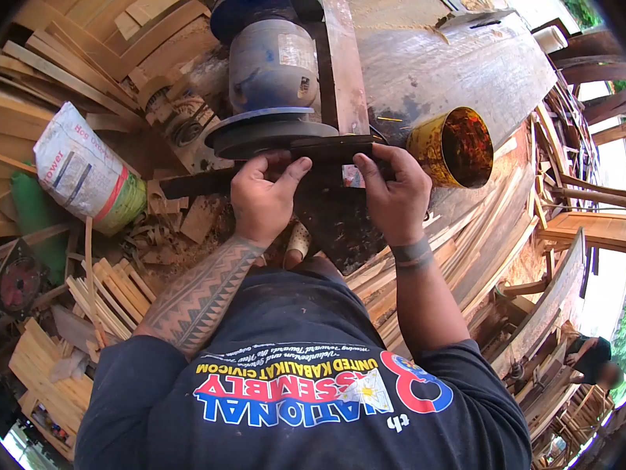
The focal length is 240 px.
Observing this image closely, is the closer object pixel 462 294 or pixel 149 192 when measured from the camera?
pixel 149 192

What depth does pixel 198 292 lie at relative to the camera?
29.6cm

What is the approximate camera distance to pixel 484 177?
1.325 ft

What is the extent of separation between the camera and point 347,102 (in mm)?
343

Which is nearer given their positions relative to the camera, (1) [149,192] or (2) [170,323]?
(2) [170,323]

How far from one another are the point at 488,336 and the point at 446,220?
1275mm

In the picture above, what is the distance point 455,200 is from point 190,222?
1459 mm

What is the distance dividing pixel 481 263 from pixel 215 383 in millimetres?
1505

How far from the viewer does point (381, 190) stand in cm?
28.4

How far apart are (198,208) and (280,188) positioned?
1002 mm

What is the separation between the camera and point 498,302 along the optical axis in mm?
1479

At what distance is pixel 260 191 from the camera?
282mm

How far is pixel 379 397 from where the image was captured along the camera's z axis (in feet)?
0.61

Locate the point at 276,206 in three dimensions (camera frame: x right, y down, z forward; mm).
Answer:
(-45, -35, 294)

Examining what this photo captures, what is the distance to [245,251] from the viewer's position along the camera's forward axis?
0.999ft

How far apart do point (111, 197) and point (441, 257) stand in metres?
1.79

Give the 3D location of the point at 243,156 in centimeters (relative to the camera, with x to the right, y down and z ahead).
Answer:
(-9.5, -10.8, 31.3)

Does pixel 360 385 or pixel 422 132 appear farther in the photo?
pixel 422 132

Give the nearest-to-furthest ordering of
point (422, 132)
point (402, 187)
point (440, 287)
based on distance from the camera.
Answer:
point (402, 187) → point (440, 287) → point (422, 132)

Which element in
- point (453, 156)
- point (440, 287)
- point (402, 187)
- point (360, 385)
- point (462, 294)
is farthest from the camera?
point (462, 294)

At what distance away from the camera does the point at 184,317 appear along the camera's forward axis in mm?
282

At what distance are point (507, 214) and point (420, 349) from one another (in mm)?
1500

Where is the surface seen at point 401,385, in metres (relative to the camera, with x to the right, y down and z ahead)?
(0.090, 0.149, 0.195)
